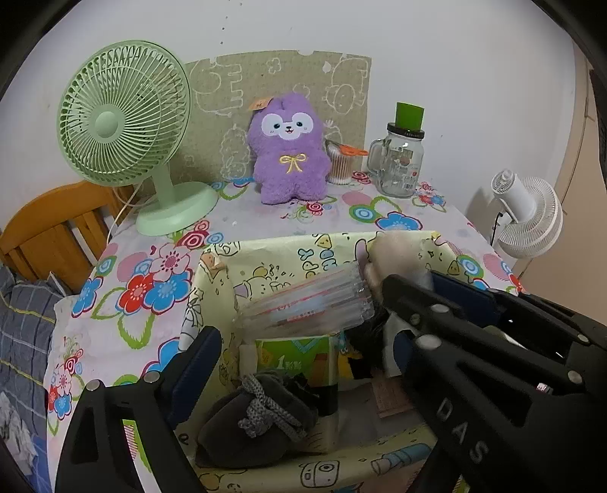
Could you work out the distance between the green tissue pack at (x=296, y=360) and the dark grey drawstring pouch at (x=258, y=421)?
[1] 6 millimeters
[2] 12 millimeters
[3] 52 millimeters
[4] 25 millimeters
3
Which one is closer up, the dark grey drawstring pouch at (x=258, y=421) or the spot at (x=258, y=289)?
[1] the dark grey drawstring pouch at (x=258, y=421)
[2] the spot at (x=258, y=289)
1
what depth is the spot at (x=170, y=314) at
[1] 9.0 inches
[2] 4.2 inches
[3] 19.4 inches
1
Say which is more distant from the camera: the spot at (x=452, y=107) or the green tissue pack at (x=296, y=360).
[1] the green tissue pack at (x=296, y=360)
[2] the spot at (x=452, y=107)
2
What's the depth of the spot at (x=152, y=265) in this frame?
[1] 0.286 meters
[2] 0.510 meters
1
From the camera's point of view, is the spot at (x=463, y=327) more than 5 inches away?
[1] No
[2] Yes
1
